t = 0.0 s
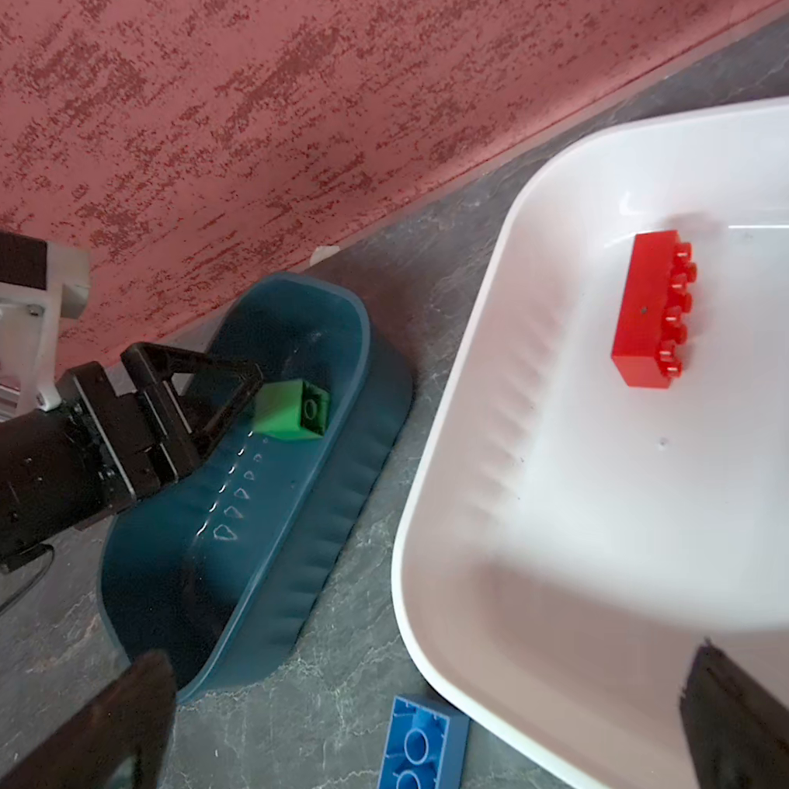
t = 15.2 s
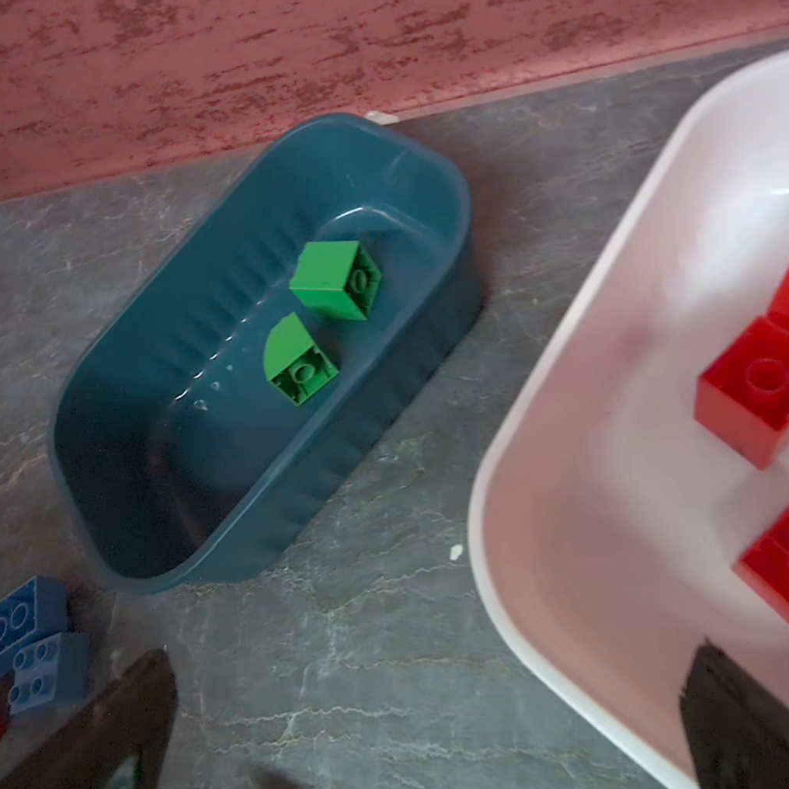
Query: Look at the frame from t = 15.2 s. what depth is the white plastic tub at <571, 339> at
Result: I'd estimate 20 centimeters.
